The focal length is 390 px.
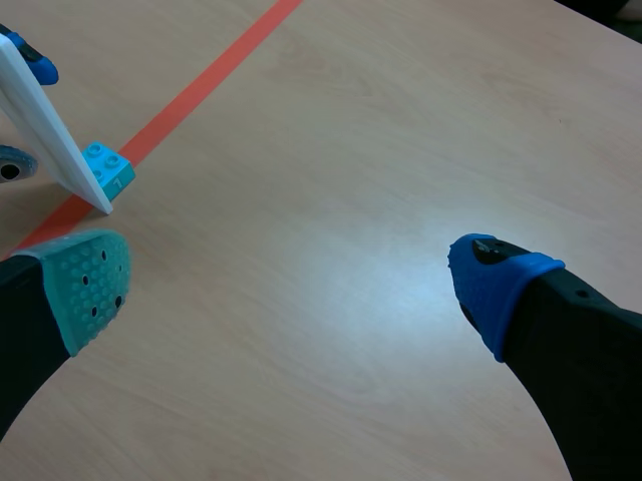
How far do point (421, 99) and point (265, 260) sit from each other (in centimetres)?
22.9

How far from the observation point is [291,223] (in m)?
0.314

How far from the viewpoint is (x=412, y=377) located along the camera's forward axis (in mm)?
281

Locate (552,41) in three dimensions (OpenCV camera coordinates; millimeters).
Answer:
(268, -235, 461)

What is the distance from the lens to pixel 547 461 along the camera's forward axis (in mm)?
272

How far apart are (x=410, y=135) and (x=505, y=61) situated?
0.170 m

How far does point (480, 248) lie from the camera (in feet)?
0.314

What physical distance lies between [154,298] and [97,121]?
0.537 ft

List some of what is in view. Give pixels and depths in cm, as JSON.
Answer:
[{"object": "card", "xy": [39, 120], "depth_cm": 19.9}]

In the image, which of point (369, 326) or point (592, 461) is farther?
point (369, 326)

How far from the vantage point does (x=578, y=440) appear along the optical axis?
71 mm

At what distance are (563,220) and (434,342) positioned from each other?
0.178m

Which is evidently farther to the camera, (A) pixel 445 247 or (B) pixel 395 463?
(A) pixel 445 247

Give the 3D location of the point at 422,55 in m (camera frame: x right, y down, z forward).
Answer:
(0.102, -0.196, 0.416)

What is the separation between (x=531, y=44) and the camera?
454 millimetres

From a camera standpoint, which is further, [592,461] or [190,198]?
[190,198]

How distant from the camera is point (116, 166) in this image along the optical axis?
0.289 meters

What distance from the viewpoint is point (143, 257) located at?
0.285m
